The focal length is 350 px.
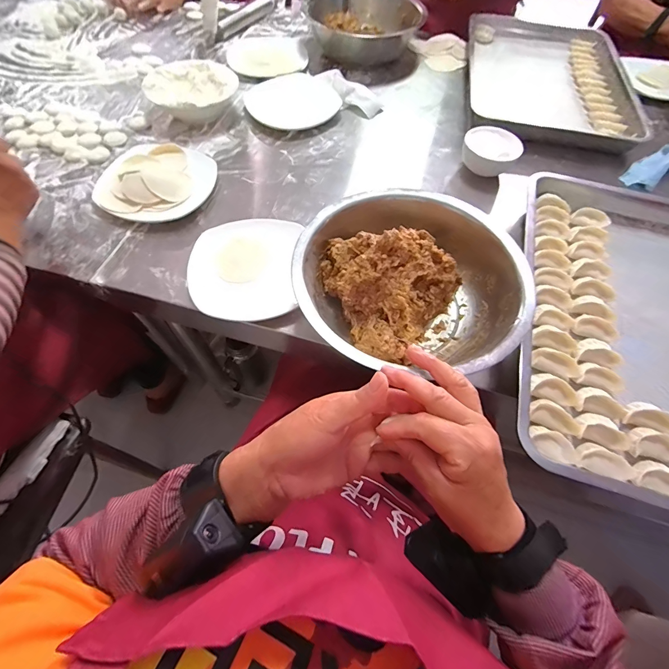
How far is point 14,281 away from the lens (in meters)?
0.422

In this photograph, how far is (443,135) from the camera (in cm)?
66.6

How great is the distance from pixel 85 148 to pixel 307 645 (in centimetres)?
79.6

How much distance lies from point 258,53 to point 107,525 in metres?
0.972

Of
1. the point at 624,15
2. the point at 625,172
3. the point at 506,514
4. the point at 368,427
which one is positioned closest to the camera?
the point at 506,514

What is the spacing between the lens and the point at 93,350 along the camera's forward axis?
2.305 feet

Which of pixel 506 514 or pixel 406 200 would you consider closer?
pixel 506 514

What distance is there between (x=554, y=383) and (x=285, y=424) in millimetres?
337

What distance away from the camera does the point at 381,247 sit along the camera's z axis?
0.414m

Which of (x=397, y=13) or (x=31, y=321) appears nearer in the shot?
(x=31, y=321)

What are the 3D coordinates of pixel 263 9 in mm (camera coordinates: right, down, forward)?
(-179, -816, 873)

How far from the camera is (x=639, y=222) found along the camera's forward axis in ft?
1.807

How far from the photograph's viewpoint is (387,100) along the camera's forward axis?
0.732 metres

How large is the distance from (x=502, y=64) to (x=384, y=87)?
287mm

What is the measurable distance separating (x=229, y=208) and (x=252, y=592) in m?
0.541

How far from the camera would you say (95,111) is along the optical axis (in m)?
0.684

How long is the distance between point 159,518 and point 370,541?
0.541 feet

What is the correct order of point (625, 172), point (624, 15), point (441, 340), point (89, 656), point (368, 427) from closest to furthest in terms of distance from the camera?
point (89, 656) < point (368, 427) < point (441, 340) < point (625, 172) < point (624, 15)

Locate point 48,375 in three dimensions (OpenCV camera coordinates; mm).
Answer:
(-426, 61, 518)

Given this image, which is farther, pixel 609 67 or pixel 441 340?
pixel 609 67

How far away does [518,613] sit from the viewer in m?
0.231

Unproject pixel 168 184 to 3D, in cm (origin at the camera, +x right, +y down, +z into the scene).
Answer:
(-26.6, -24.0, 55.7)

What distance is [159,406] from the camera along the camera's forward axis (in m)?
0.935
